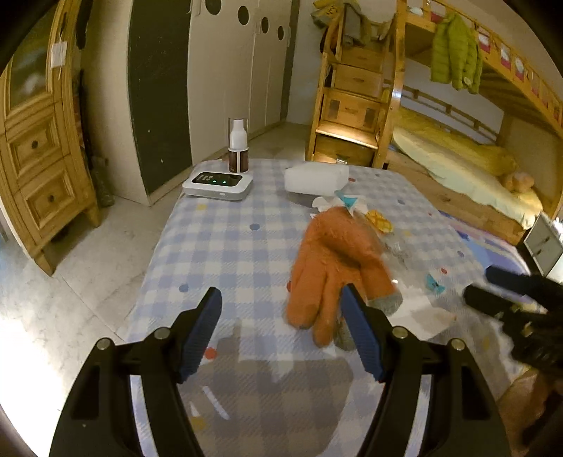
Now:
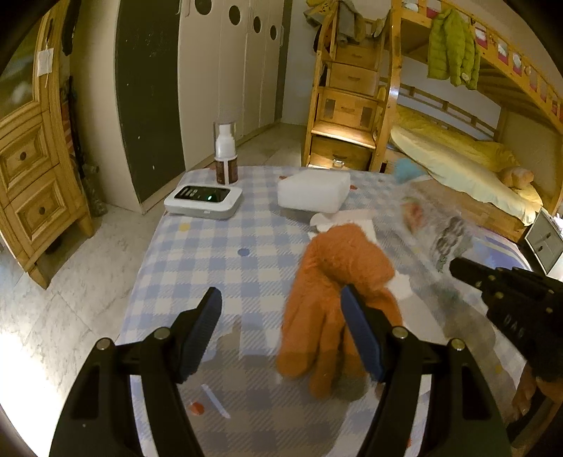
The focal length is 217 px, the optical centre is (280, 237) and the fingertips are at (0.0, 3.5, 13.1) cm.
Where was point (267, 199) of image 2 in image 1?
[274, 186]
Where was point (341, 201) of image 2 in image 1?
[340, 188]
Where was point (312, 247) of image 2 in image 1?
[314, 223]
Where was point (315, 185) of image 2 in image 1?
[317, 173]
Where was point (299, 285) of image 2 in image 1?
[302, 253]
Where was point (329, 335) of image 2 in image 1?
[331, 291]
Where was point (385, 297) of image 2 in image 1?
[377, 263]
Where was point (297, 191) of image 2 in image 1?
[301, 178]
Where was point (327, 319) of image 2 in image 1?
[328, 278]
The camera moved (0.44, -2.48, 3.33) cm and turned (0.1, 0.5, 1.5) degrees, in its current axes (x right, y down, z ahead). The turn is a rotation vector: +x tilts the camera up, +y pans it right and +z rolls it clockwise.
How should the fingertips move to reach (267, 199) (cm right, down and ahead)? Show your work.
Match in image 1: (274, 186)
Lens distortion: too large to triangulate
Depth ~ 28.4 cm
Right of the camera ~ -1.8 cm
Down from the camera ~ -5.1 cm
From the fingertips = (right, down, depth) - fingertips = (-1.8, -5.1, 28.4) - (0.0, 3.5, 13.1) = (-1.8, -8.6, 15.3) cm
Is that point where the fingertips would close? no
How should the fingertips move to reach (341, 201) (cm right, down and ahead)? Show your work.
Match in image 1: (340, 188)
Lens distortion: too large to triangulate
Depth ~ 24.4 cm
Right of the camera ~ 7.1 cm
Down from the camera ~ -4.2 cm
From the fingertips = (right, down, depth) - fingertips = (7.1, -4.2, 24.4) - (0.0, 3.5, 13.1) = (7.1, -7.7, 11.3) cm
Is that point where the fingertips would close? no
